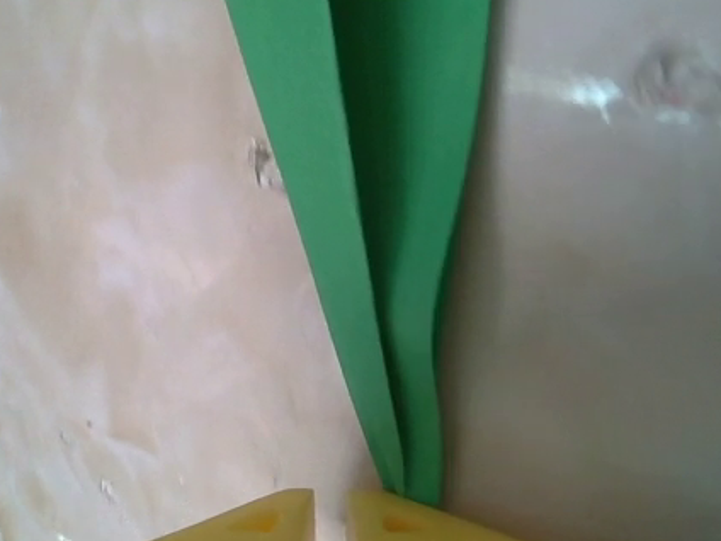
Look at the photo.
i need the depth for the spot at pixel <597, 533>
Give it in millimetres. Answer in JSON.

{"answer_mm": 75}

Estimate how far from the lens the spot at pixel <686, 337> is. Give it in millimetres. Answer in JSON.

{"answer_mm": 66}

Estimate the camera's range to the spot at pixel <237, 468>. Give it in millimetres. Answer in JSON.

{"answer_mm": 108}

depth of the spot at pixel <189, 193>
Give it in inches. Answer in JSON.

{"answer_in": 4}

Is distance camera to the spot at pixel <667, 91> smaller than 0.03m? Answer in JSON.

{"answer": false}

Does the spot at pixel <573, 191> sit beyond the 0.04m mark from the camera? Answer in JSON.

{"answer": true}

